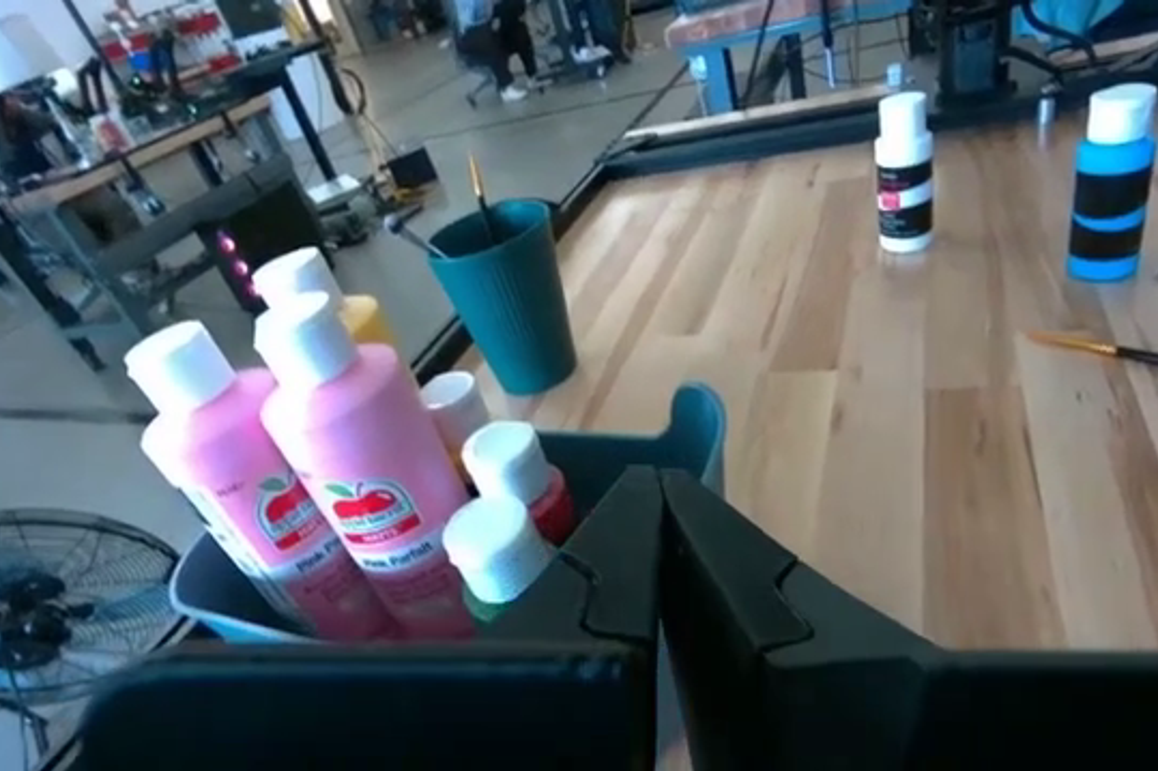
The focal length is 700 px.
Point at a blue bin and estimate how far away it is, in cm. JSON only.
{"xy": [215, 598], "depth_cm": 26.6}
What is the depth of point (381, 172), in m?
4.422
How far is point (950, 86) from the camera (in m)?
0.627
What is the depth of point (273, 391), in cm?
24.6
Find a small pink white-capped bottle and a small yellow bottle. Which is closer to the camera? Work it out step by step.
Small pink white-capped bottle: at (349, 426), depth ≈ 22.0 cm
Small yellow bottle: at (297, 275), depth ≈ 26.2 cm
Comparison: 22.0 < 26.2
Answer: small pink white-capped bottle
